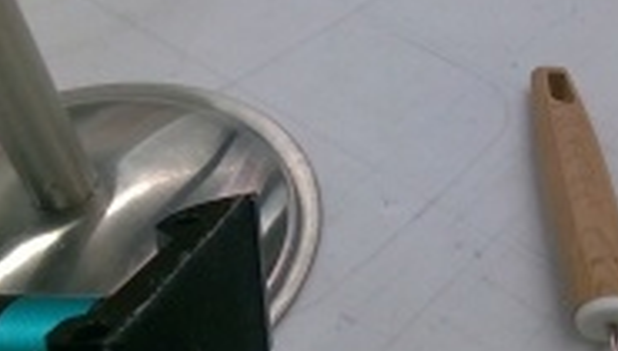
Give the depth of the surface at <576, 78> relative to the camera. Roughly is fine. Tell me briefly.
About 287mm.

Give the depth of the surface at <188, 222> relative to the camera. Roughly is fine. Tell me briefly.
About 95mm.

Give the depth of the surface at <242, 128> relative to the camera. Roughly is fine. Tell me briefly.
About 274mm.

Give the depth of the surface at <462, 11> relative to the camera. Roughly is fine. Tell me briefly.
About 327mm.

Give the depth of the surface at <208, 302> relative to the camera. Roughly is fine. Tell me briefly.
About 89mm.

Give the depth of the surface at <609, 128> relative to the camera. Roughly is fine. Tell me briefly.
About 264mm.

